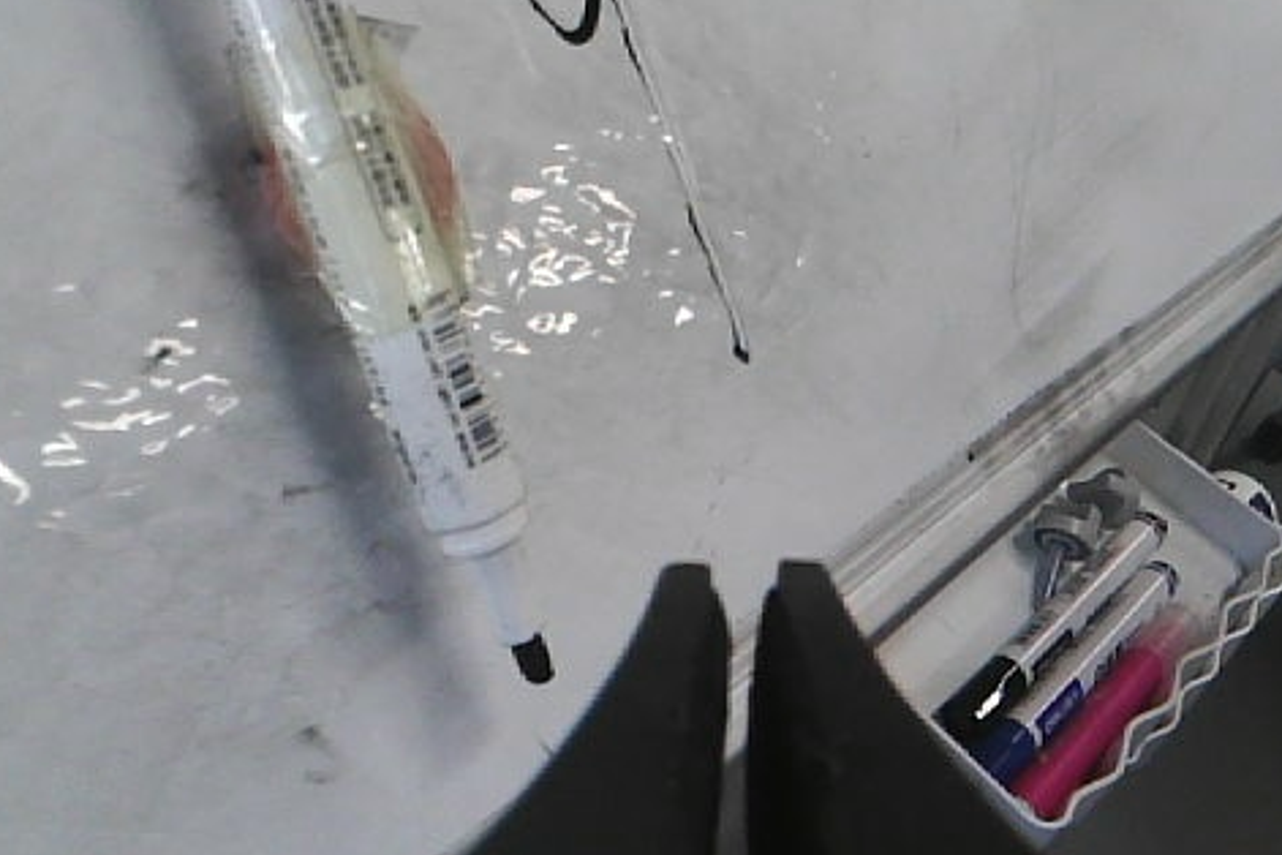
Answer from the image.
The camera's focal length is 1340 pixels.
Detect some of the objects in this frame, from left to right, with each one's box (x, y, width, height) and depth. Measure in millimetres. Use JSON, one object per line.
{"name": "blue marker", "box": [969, 561, 210, 226], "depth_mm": 443}
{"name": "pink marker", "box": [1010, 604, 193, 216], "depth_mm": 480}

